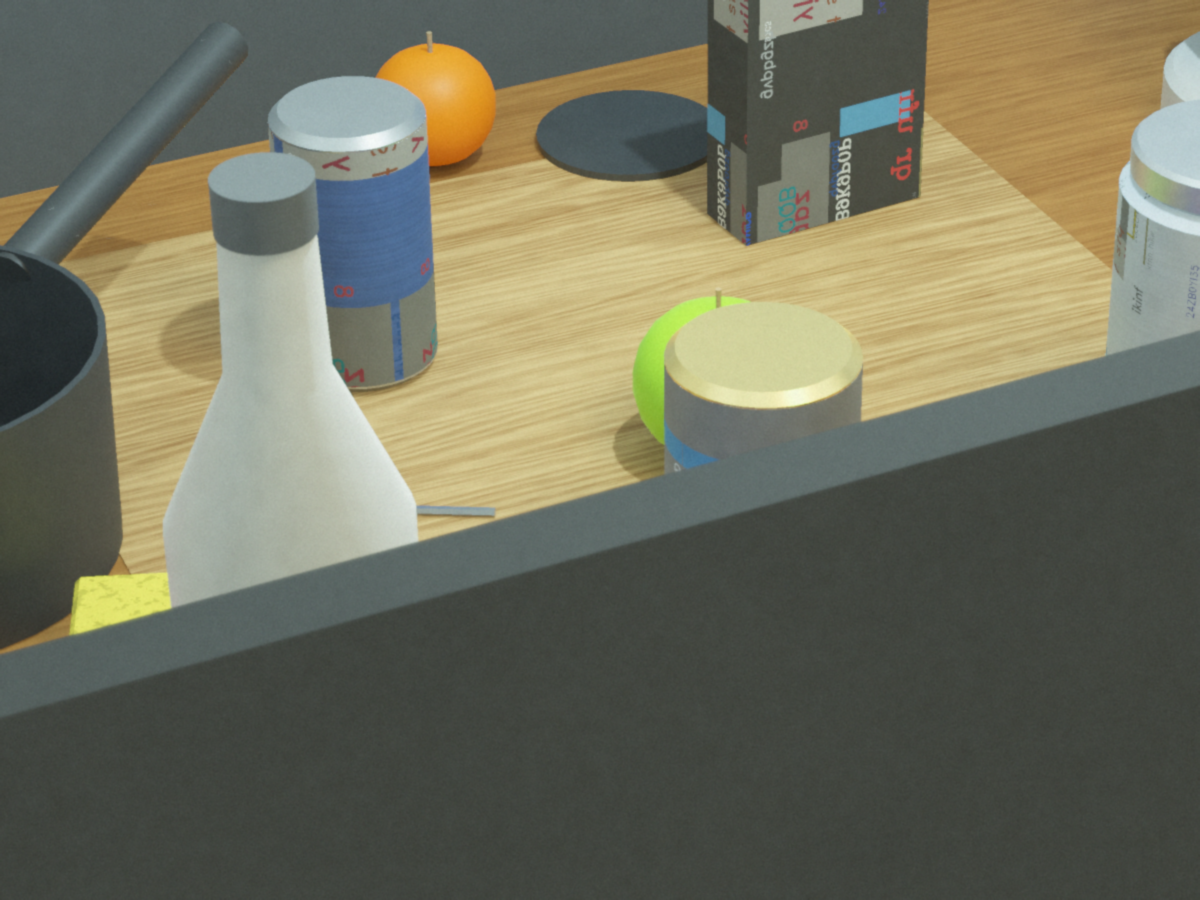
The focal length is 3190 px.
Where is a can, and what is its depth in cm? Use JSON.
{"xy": [368, 222], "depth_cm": 132.6}
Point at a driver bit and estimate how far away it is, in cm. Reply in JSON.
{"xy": [455, 511], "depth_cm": 128.9}
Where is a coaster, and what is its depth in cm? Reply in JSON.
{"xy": [625, 135], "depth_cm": 156.6}
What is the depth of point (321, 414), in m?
0.922
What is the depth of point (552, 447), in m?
1.334
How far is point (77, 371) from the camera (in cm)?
129.1
